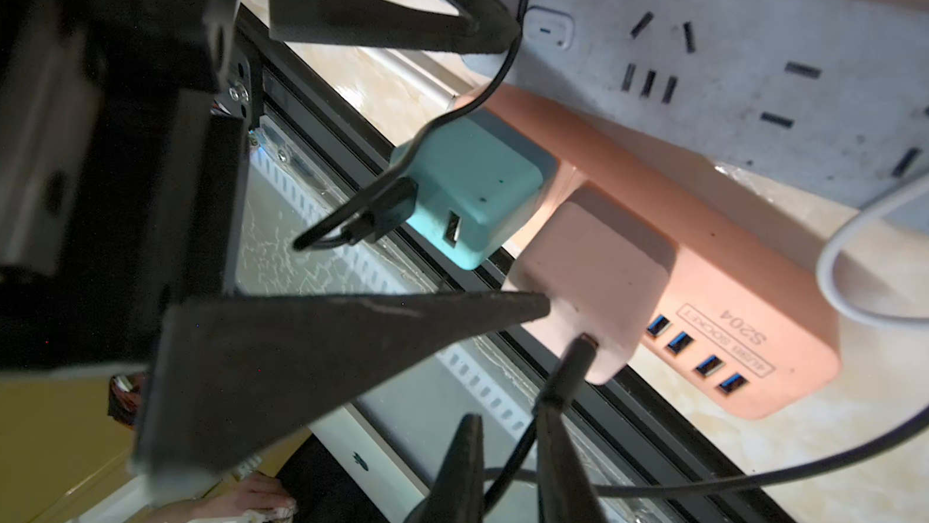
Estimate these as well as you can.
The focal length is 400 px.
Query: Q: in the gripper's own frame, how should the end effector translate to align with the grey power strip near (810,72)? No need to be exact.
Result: 8 centimeters to the right and 7 centimeters up
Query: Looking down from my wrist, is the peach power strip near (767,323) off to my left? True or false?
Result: false
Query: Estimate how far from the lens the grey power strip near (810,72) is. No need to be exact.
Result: 10 centimeters
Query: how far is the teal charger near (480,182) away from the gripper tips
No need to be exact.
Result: 7 centimeters
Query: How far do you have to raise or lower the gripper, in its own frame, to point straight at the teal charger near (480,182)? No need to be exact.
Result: 4 centimeters up
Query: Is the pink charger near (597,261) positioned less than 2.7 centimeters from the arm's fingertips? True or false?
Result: false
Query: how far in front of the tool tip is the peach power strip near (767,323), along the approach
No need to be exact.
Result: 4 centimeters
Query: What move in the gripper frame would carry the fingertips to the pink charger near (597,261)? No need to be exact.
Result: 3 centimeters to the right, 2 centimeters up and 4 centimeters forward
